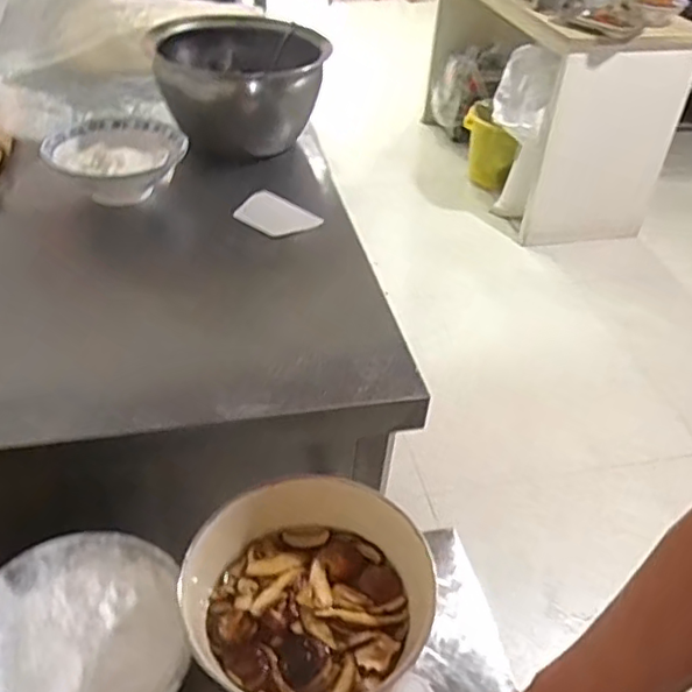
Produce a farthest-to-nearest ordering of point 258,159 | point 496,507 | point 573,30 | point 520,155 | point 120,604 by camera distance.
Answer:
point 520,155 → point 573,30 → point 496,507 → point 258,159 → point 120,604

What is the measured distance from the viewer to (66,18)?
58.19 inches

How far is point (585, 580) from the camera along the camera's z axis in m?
1.505

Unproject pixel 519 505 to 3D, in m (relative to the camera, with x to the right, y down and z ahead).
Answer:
(0.406, 0.373, 1.631)

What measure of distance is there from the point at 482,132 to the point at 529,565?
176.2 centimetres

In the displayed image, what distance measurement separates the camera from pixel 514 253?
245.6 cm

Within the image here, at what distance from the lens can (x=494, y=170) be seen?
2.844m

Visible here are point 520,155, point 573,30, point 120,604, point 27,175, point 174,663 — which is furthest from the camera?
point 520,155

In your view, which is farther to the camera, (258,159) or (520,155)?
(520,155)

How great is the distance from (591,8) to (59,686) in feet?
7.435

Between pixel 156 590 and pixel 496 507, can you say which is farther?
pixel 496 507

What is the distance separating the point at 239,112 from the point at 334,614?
0.737 m

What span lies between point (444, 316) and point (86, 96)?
1.423 metres

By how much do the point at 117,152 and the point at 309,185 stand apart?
0.271 m

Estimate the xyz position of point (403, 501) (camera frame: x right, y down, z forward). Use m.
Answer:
(0.136, 0.365, 1.634)

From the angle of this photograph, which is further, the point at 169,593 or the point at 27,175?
the point at 27,175

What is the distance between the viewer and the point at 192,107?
3.384 ft

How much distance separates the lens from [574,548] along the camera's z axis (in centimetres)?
154.7

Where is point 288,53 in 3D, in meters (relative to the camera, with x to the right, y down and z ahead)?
(-0.092, -0.468, 1.112)

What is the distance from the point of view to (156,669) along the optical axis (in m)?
0.525

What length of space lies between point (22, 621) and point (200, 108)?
0.742m

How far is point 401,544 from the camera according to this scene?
0.595 metres

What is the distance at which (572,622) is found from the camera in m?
1.448
